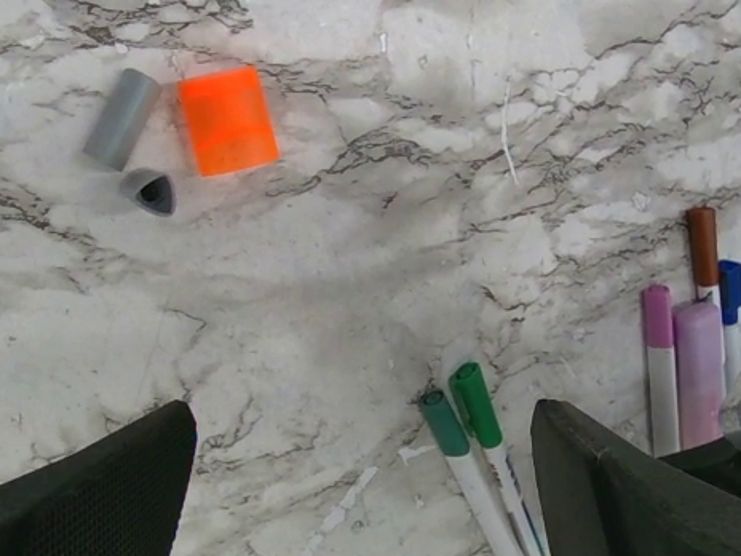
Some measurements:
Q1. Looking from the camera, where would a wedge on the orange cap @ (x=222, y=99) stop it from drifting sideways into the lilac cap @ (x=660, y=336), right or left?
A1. Right

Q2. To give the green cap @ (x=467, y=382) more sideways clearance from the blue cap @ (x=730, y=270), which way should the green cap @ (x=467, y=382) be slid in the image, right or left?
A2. Left

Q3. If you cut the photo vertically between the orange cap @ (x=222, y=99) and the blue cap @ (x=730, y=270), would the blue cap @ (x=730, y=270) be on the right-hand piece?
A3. Yes

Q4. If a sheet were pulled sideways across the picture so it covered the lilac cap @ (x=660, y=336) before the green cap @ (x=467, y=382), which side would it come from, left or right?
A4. Right

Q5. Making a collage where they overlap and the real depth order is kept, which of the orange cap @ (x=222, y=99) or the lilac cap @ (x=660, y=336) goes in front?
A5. The orange cap

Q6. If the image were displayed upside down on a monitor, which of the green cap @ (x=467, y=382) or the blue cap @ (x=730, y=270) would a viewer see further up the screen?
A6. The green cap

